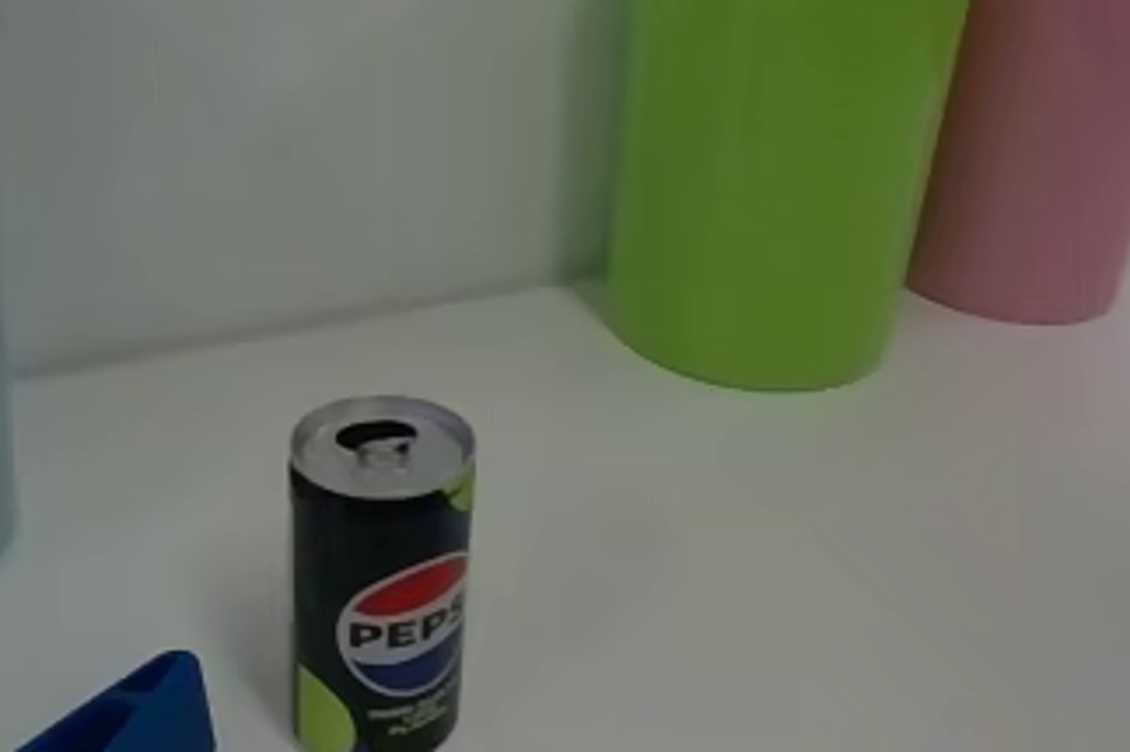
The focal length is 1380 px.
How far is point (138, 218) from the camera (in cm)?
59.6
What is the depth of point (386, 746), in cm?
40.8
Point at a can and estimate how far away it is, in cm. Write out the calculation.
Location: (383, 578)
Edges: (292, 584), (467, 584)
Size in the image = 467 - 292 = 175 px
Real size ≈ 4.9 cm
Depth = focal length · real size / size in the image = 1380 · 4.9 / 175 = 38.6 cm
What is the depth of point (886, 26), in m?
0.594
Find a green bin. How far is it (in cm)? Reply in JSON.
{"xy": [781, 117], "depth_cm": 60.6}
